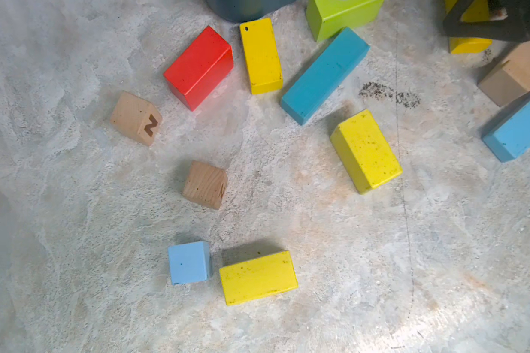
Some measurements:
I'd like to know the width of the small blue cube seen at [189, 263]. 3.2 centimeters
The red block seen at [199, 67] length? 6.1 centimeters
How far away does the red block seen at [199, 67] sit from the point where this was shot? 24.7 centimeters
